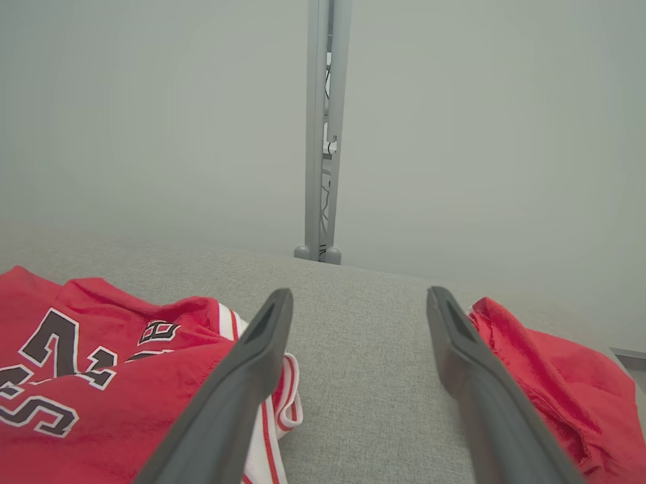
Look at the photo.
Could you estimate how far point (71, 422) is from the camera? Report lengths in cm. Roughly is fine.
around 20 cm
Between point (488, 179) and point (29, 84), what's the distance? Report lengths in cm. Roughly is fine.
around 103 cm
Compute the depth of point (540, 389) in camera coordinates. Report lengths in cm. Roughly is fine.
around 23 cm
